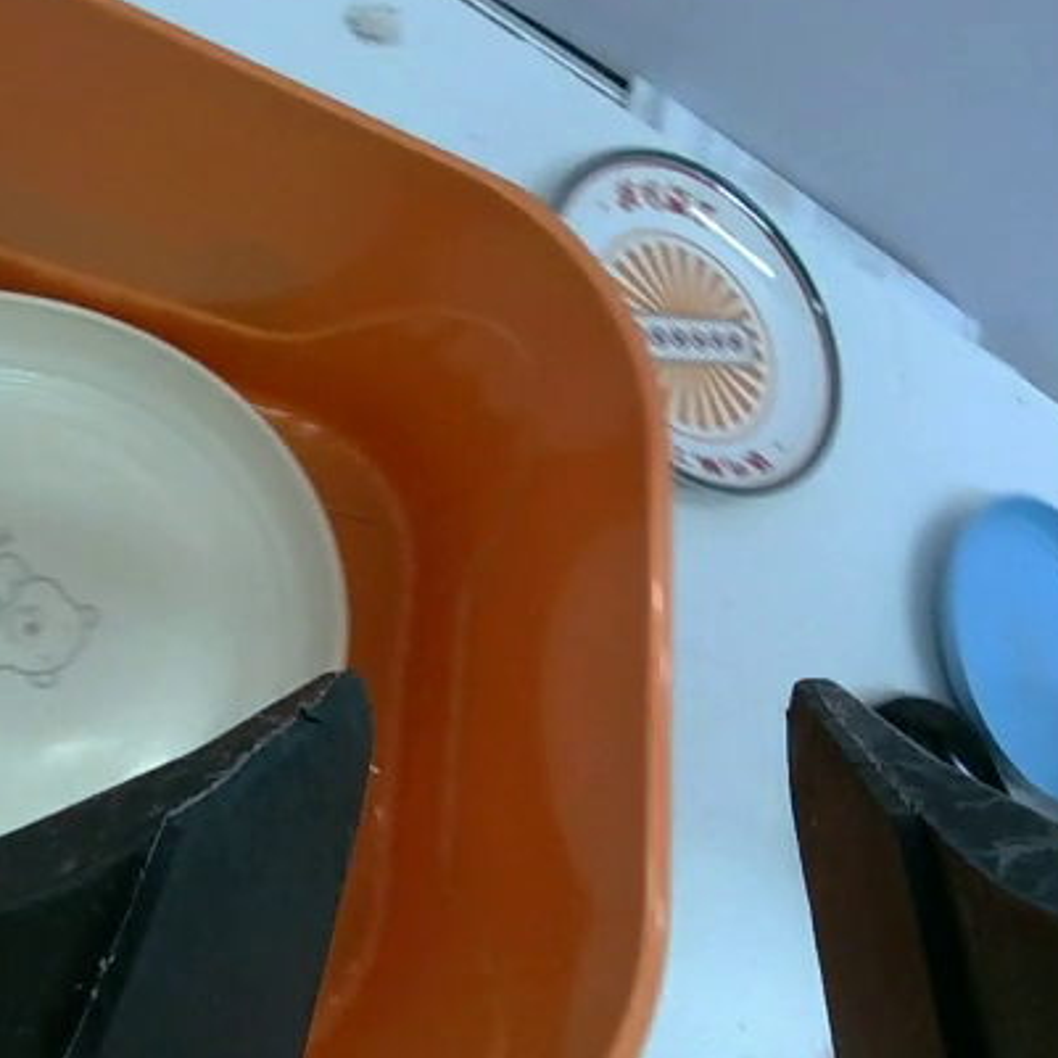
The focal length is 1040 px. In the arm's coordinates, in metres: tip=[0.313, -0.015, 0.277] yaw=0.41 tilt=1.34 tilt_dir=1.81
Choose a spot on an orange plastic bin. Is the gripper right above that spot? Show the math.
Orange plastic bin: at (6, 130)
Where the gripper would land: (142, 875)
Gap right in the image ≈ -0.093 m
Gap up in the image ≈ 0.173 m
Image right, in the arm's axes = (cos(yaw), sin(yaw)) = (cos(0.41), sin(0.41)) = (0.917, 0.399)
Image up, in the arm's axes = (-sin(yaw), cos(yaw)) = (-0.399, 0.917)
Move = gap right × image right + gap up × image up = -0.093 × (0.917, 0.399) + 0.173 × (-0.399, 0.917) = (-0.154, 0.122) m
Goal = tip + move = (0.313, -0.015) + (-0.154, 0.122) = (0.159, 0.107) m
Distance to move = √((-0.154)² + 0.122²) = 0.196 m
Lined up (within 0.02 m)? 0.196 ≥ 0.02, so no
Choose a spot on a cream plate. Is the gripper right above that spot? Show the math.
Cream plate: at (64, 558)
Where the gripper would land: (142, 875)
Gap right in the image ≈ -0.048 m
Gap up in the image ≈ 0.087 m
Image right, in the arm's axes = (cos(yaw), sin(yaw)) = (cos(0.41), sin(0.41)) = (0.917, 0.399)
Image up, in the arm's axes = (-sin(yaw), cos(yaw)) = (-0.399, 0.917)
Move = gap right × image right + gap up × image up = -0.048 × (0.917, 0.399) + 0.087 × (-0.399, 0.917) = (-0.079, 0.061) m
Goal = tip + move = (0.313, -0.015) + (-0.079, 0.061) = (0.234, 0.046) m
Distance to move = √((-0.079)² + 0.061²) = 0.100 m
Lined up (within 0.02 m)? 0.100 ≥ 0.02, so no
